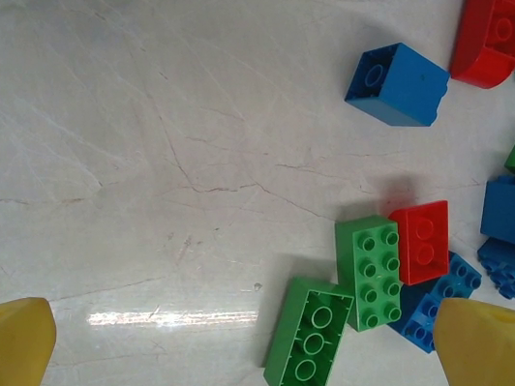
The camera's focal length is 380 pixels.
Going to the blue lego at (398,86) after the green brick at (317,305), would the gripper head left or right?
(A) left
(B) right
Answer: (B) right
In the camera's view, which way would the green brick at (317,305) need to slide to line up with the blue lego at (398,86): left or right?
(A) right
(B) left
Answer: (A) right
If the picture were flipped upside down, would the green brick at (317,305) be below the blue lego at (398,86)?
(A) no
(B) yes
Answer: (A) no
